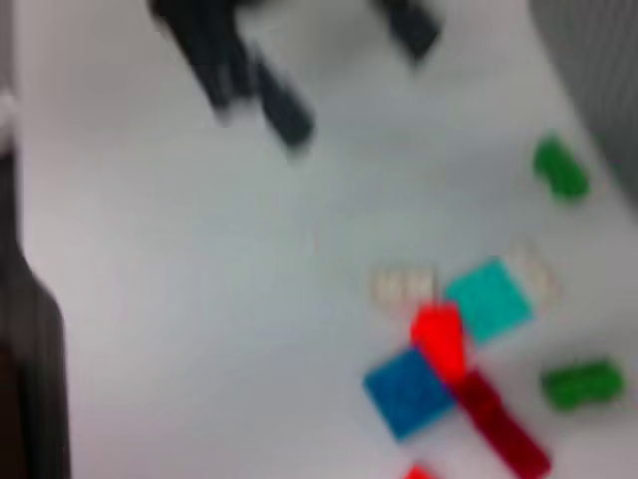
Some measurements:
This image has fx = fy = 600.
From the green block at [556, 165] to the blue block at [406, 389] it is 13.0 cm.
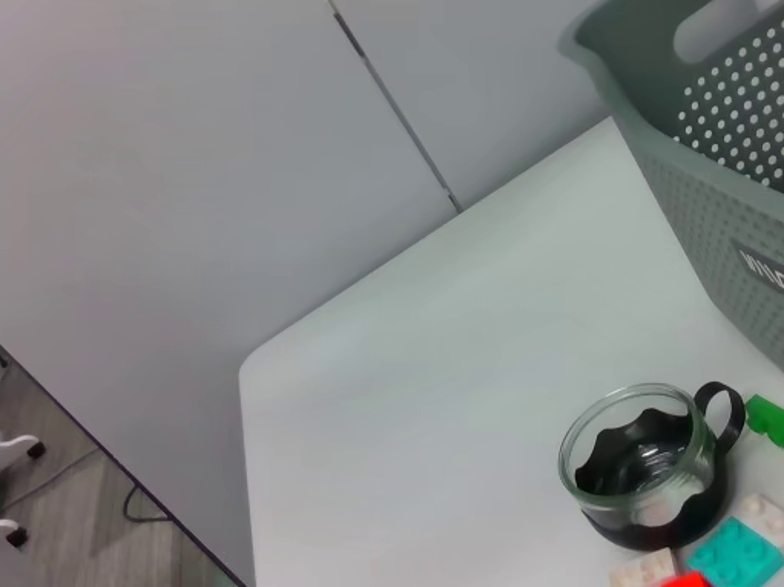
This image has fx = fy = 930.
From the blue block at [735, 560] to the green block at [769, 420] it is 7.7 cm.
